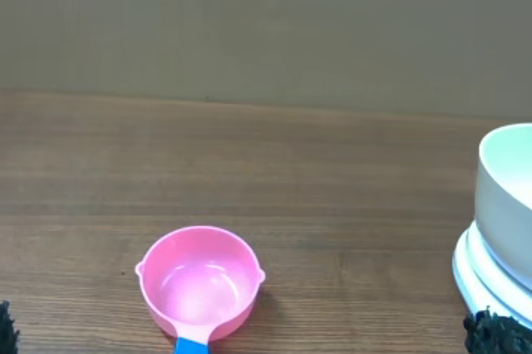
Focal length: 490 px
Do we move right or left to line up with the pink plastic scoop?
left
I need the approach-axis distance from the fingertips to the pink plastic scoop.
approx. 19.5 centimeters
